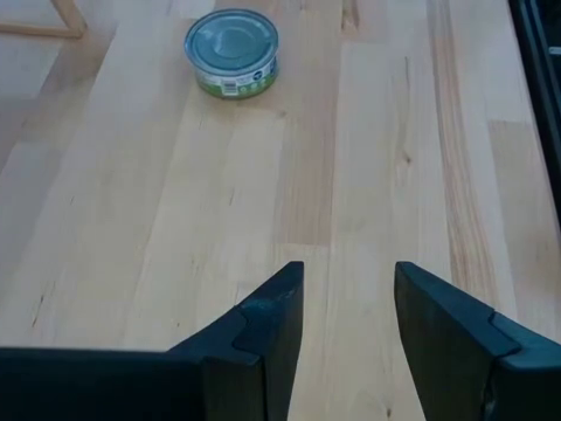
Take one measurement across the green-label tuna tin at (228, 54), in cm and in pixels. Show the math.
Physical size ≈ 7.7 cm
Endpoints: (187, 54), (275, 54)
Apparent size = 275 - 187 = 88 px
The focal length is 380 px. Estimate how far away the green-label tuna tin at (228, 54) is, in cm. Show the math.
Distance = focal length × physical size / apparent size = 380 × 7.7 / 88 = 33.2 cm
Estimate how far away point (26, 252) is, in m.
0.285
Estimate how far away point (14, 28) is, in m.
0.377
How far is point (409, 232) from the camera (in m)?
0.300
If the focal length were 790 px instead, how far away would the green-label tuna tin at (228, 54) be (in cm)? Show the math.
Distance = focal length × physical size / apparent size = 790 × 7.7 / 88 = 69.1 cm
